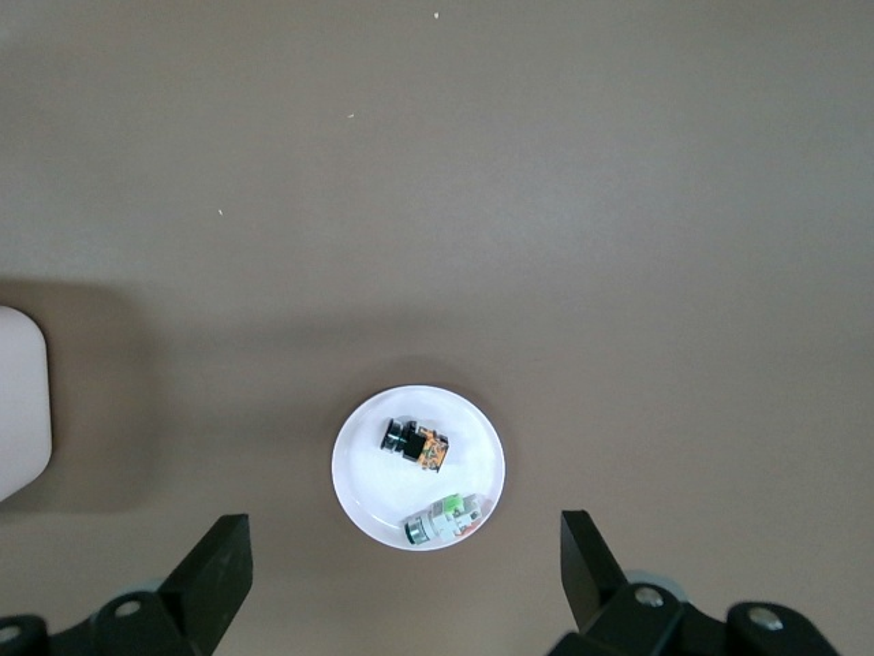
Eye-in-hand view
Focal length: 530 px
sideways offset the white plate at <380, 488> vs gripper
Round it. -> 0.05 metres to the left.
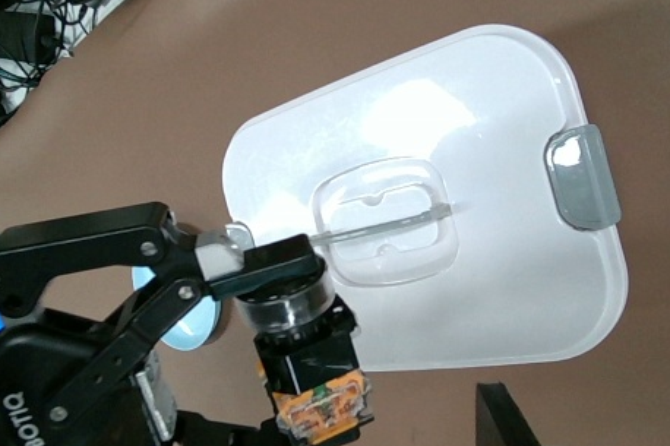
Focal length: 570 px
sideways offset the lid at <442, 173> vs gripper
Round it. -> 0.08 metres to the right.
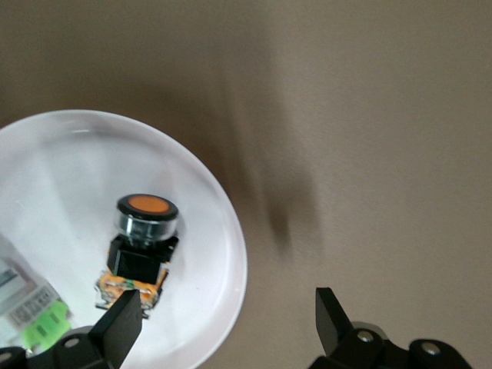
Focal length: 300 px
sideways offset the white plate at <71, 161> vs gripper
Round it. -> 0.10 metres to the left.
